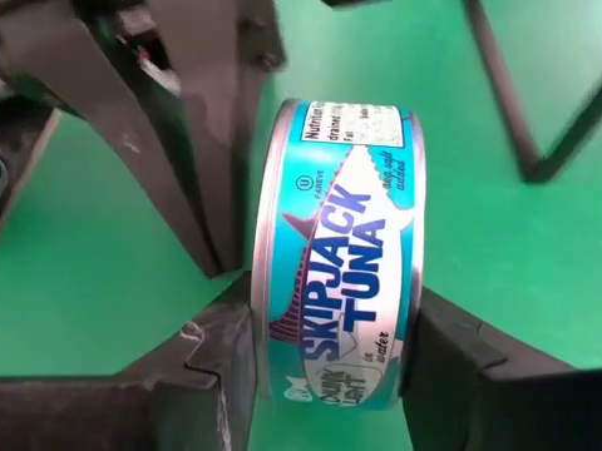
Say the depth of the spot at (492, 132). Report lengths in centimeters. 21.3 centimeters
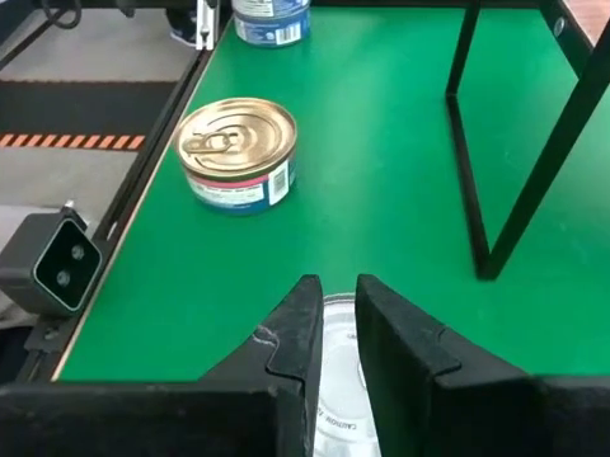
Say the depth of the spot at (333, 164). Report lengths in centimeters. 33.0 centimeters
